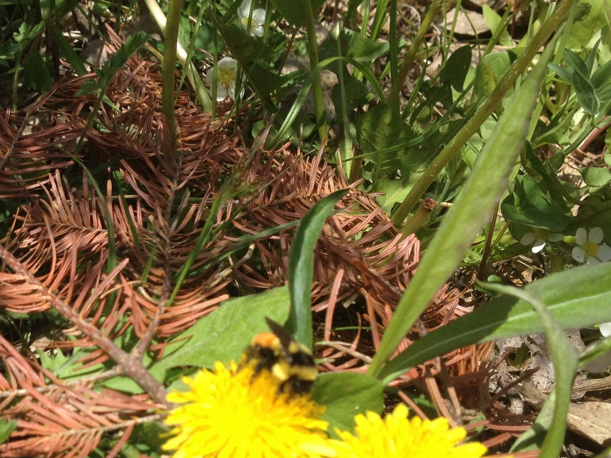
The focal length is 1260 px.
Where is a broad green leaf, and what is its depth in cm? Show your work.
Pixel: (466, 215)
Opposite edges: (375, 373), (549, 56)
Apparent size = √((549 - 375)² + (373 - 56)²) = 362 px
Physical size ≈ 7.3 cm
Distance from the camera = focal length · physical size / apparent size = 1260 · 7.3 / 362 = 25.4 cm
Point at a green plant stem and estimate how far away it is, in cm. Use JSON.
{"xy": [507, 77], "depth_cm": 31.5}
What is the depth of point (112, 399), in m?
0.276
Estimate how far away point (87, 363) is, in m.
0.292
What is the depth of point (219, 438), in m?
0.241
